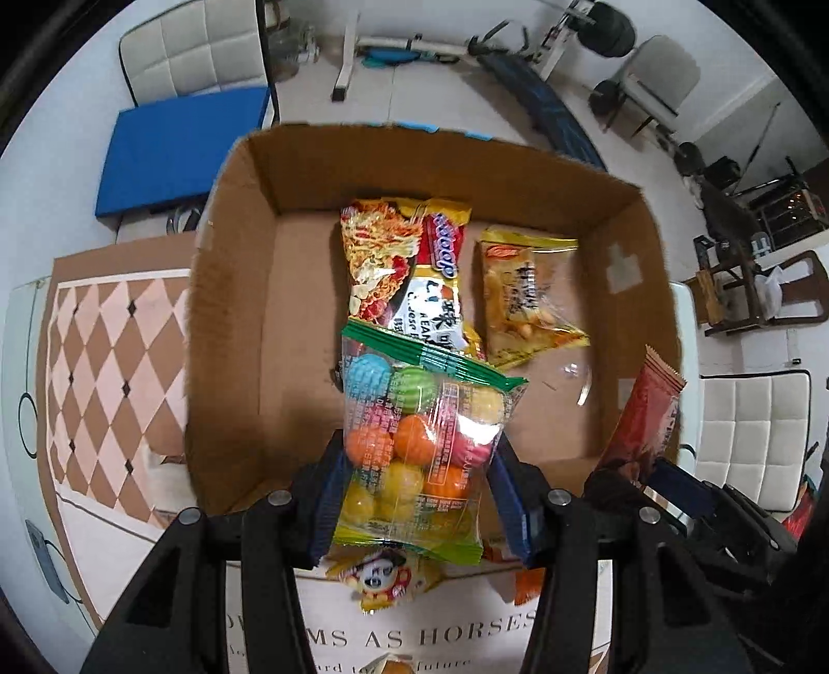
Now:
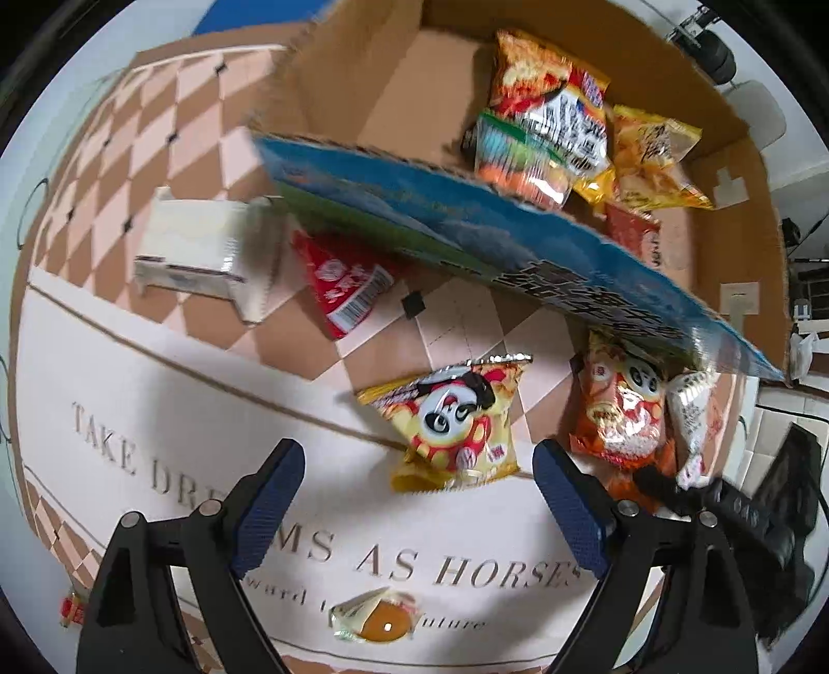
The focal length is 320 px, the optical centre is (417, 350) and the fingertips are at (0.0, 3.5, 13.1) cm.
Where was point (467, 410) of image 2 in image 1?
[389, 569]
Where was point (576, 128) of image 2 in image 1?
[427, 326]
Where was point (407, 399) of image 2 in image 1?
[352, 572]
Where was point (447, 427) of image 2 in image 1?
[379, 582]
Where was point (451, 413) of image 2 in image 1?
[380, 574]
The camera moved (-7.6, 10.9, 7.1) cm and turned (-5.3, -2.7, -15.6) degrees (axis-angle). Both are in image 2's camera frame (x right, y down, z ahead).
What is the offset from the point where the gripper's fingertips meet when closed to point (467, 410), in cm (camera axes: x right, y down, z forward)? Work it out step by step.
Match in image 1: (389, 569)
Lens distortion: too large to triangulate
Estimated depth ≈ 15.0 cm
Right of the camera = (x - centre x) × depth / focal length = (467 - 417) × 15.0 / 320 = 2.3 cm
Down from the camera = (y - centre y) × depth / focal length = (410 - 350) × 15.0 / 320 = 2.8 cm
From the fingertips = (right, down, depth) - fingertips = (2.3, 2.8, 15.0) - (0.0, 3.5, 13.1) = (2.3, -0.7, 1.9) cm
If I closed now, would that point be between the fingertips? no
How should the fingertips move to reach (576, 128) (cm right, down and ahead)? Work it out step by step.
Match in image 1: (427, 326)
Lens distortion: too large to triangulate
Estimated depth ≈ 14.6 cm
Right of the camera ≈ 10.0 cm
Down from the camera ≈ -13.9 cm
From the fingertips = (right, down, depth) - fingertips = (10.0, -13.9, 14.6) - (0.0, 3.5, 13.1) = (10.0, -17.4, 1.5) cm
If I closed now, would that point be between the fingertips? no
